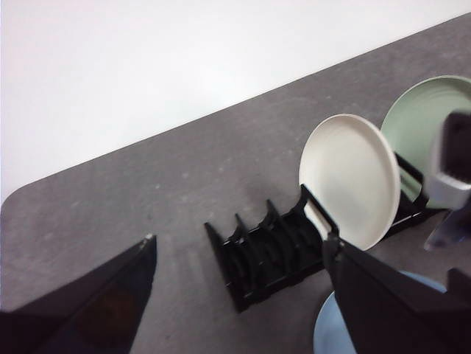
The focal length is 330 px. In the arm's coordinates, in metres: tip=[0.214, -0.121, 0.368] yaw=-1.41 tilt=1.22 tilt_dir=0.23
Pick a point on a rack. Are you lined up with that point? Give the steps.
Rack: at (265, 258)
Spot straight below the gripper: below the picture
Error right in the picture ≈ -0.030 m
Error up in the picture ≈ 0.232 m
Picture right, in the arm's axes = (cos(yaw), sin(yaw)) = (cos(-1.41), sin(-1.41)) = (0.160, -0.987)
Picture up, in the arm's axes = (-sin(yaw), cos(yaw)) = (0.987, 0.160)
Move = error right × picture right + error up × picture up = -0.030 × (0.160, -0.987) + 0.232 × (0.987, 0.160) = (0.224, 0.067) m
Target = tip + move = (0.214, -0.121) + (0.224, 0.067) = (0.438, -0.054) m
Length of the move = √(0.224² + 0.067²) = 0.234 m
Lined up (within 0.02 m)? 0.234 ≥ 0.02, so no
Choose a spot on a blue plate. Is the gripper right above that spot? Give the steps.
Blue plate: at (331, 332)
Spot straight below the gripper: below the picture
Error right in the picture ≈ 0.048 m
Error up in the picture ≈ 0.114 m
Picture right, in the arm's axes = (cos(yaw), sin(yaw)) = (cos(-1.41), sin(-1.41)) = (0.160, -0.987)
Picture up, in the arm's axes = (-sin(yaw), cos(yaw)) = (0.987, 0.160)
Move = error right × picture right + error up × picture up = 0.048 × (0.160, -0.987) + 0.114 × (0.987, 0.160) = (0.120, -0.029) m
Target = tip + move = (0.214, -0.121) + (0.120, -0.029) = (0.334, -0.150) m
Length of the move = √(0.120² + (-0.029)²) = 0.123 m
Lined up (within 0.02 m)? 0.123 ≥ 0.02, so no
